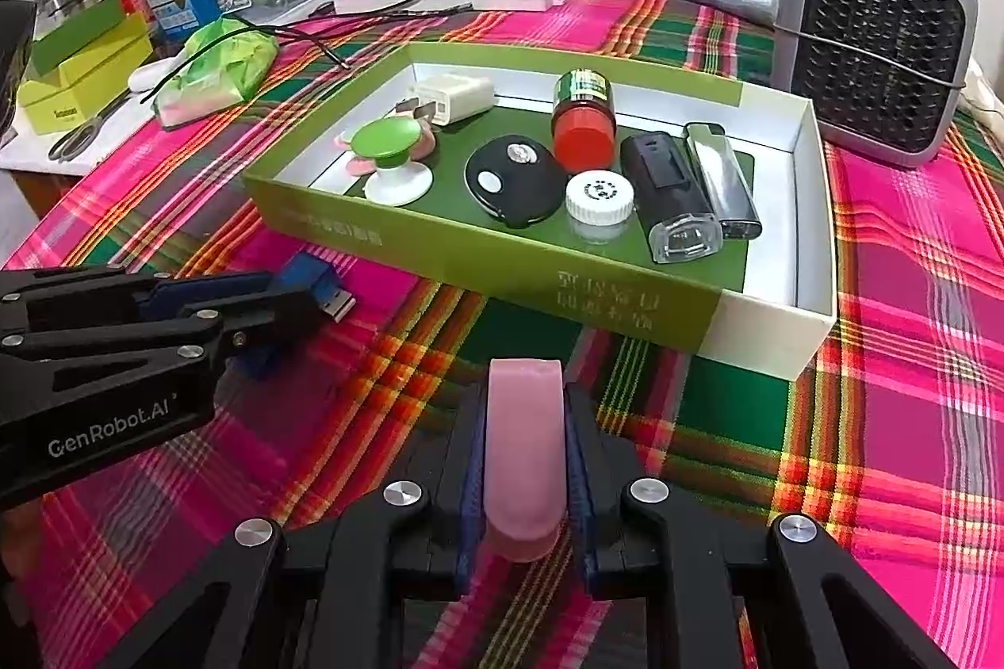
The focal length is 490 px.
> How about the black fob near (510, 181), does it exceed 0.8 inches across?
yes
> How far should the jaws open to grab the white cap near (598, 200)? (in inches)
The white cap near (598, 200) is roughly 1.0 inches across.
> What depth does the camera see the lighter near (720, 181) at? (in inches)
From where the picture was taken, the lighter near (720, 181) is about 7.8 inches away.
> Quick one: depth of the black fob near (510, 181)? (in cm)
Measured from the camera, the black fob near (510, 181) is 19.7 centimeters away.
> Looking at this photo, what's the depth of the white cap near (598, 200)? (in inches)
The range from the camera to the white cap near (598, 200) is 7.2 inches.
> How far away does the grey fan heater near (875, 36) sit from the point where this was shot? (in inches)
The grey fan heater near (875, 36) sits 7.0 inches from the camera.
